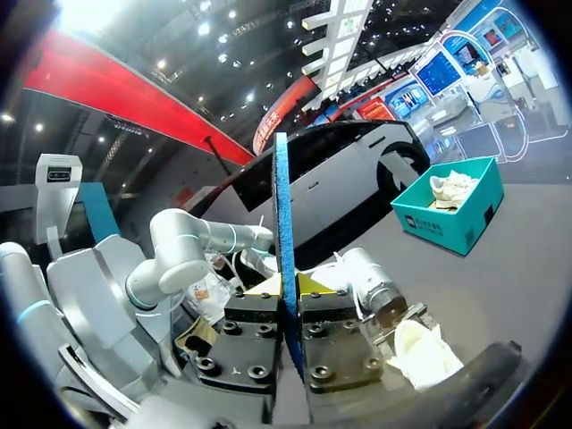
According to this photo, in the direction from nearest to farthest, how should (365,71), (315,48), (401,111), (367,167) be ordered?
(367,167) < (315,48) < (401,111) < (365,71)

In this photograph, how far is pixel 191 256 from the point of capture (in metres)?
0.37

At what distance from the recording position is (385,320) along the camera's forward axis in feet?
0.96

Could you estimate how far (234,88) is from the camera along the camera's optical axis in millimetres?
5447

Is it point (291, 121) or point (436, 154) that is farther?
point (291, 121)

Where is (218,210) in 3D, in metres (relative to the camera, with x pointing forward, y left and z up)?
(2.828, 1.114, -0.076)

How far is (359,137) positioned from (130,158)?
6.57 meters

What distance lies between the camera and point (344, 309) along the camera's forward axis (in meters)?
0.08

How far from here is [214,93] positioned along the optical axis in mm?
5180

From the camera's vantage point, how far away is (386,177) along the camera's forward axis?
257.2 cm

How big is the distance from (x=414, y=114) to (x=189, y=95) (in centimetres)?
790.9

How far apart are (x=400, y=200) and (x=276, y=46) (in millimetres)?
6533

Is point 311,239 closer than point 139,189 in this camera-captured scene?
Yes

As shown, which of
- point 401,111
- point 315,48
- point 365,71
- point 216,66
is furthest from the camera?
point 365,71

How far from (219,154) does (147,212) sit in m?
3.54

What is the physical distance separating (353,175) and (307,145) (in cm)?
80.0

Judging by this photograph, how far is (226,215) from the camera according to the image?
2808 millimetres

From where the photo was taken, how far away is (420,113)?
517.9cm

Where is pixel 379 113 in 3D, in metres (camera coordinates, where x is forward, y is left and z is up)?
(6.089, -3.439, 3.516)

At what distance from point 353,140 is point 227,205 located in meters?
2.12

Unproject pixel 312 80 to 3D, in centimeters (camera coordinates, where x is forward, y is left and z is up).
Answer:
(619.9, -87.9, 484.7)

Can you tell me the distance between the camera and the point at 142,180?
5658mm

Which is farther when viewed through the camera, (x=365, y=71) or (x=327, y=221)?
(x=365, y=71)
